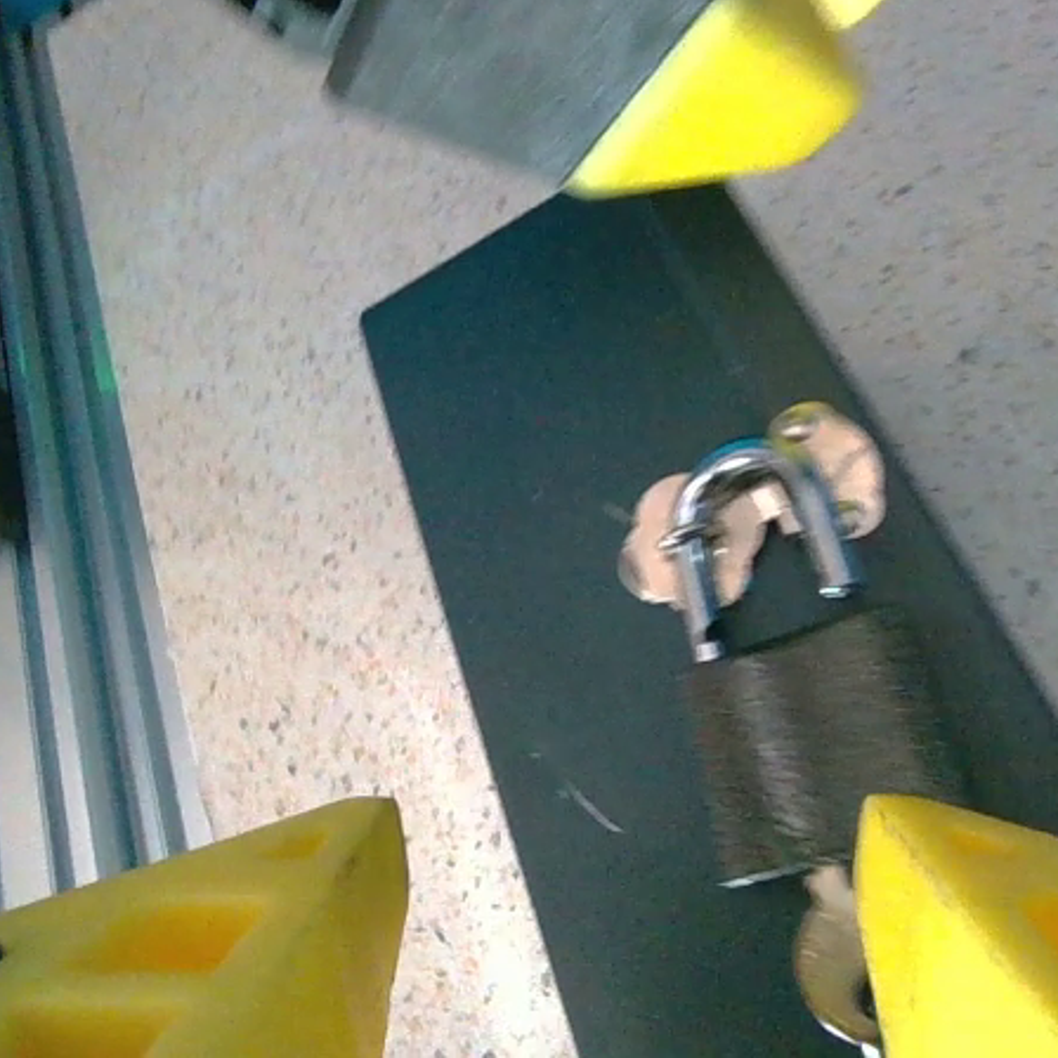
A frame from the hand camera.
[request] What distance separates the padlock at x=813, y=721 from the camera? Answer in inches.
[reply] about 4.6 inches
[request] how long is the thing, the padlock at x=813, y=721
Answer in inches.
[reply] about 2.3 inches
[request] Determine the physical width of the padlock at x=813, y=721. Answer in inches.
[reply] about 1.2 inches
